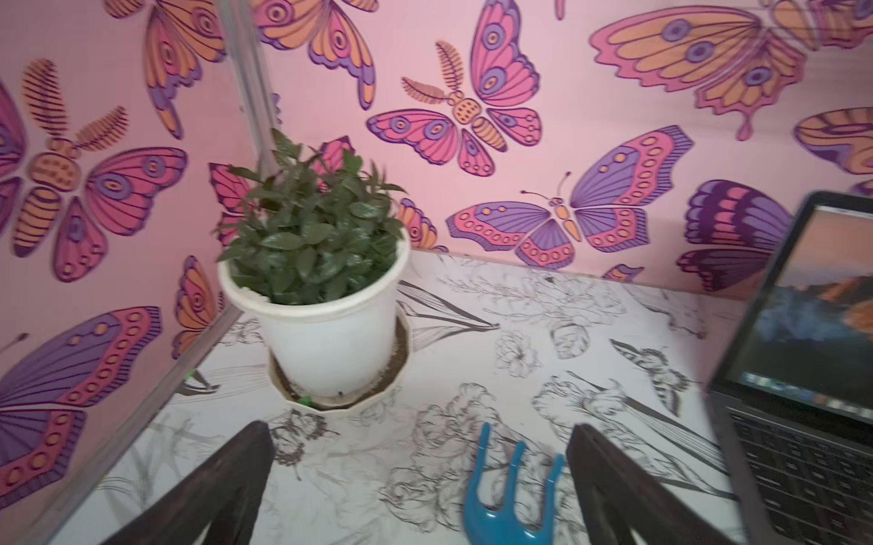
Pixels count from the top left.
For the fingertips to meet the blue hand rake seen at (510, 496), what sideways, vertical and forward/back shift is required? No need to be exact.
Right by 8 cm / down by 19 cm / forward by 9 cm

Along the approach axis only, how far from the fingertips to the white potted plant seen at (326, 303)? No need to be exact.
13 cm

How should I move, left or right, to get my gripper in line with the white potted plant seen at (326, 303)?
Left

